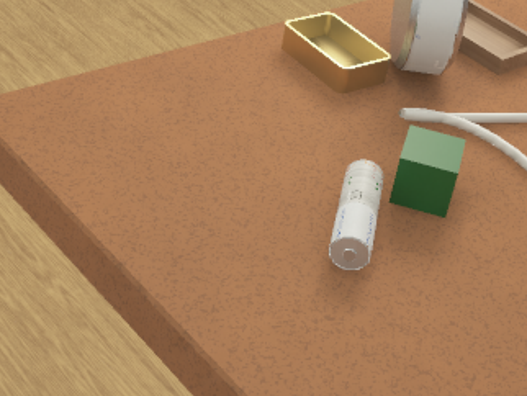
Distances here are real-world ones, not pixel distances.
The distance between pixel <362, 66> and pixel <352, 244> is 17.8cm.
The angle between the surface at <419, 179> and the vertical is 0°.
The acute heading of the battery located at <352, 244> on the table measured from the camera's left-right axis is 80°.
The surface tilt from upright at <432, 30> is 7°.
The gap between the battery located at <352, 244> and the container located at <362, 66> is 10.0cm.
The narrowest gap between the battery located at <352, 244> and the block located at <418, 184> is 0.6cm.
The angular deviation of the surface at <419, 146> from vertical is 90°.
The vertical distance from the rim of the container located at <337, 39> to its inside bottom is 1.7cm.
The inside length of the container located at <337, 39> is 6.2cm.
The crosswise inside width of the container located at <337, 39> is 3.8cm.
